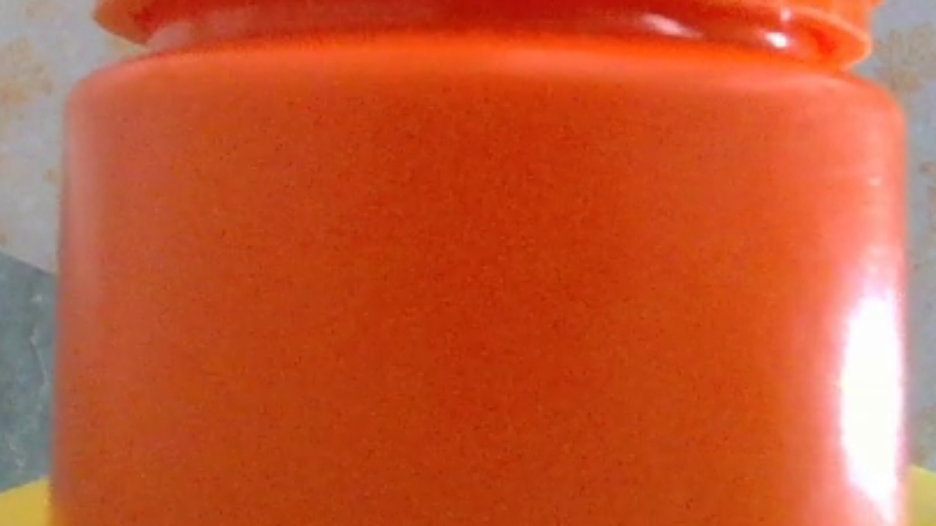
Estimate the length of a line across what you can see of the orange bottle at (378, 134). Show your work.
True size ≈ 5.2 cm
Endpoints: (68, 134), (900, 134)
Size in pixels = 900 − 68 = 832 px
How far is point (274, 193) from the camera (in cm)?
4.9
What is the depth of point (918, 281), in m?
0.642
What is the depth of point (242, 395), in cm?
4.9
